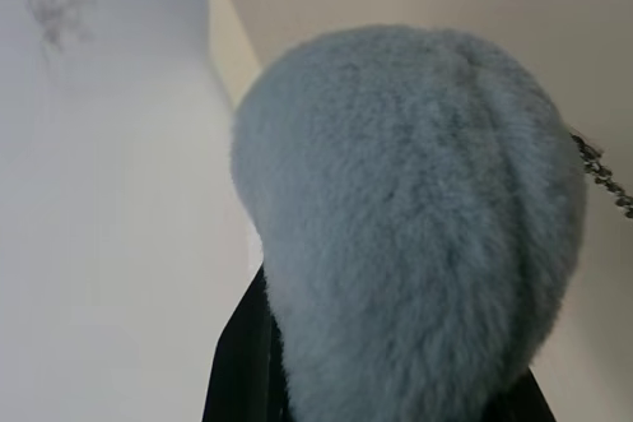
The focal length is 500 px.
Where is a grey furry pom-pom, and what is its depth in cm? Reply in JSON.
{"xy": [406, 244], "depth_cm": 5.7}
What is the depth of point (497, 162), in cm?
6.3
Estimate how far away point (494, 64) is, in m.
0.074
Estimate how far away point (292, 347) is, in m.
0.062
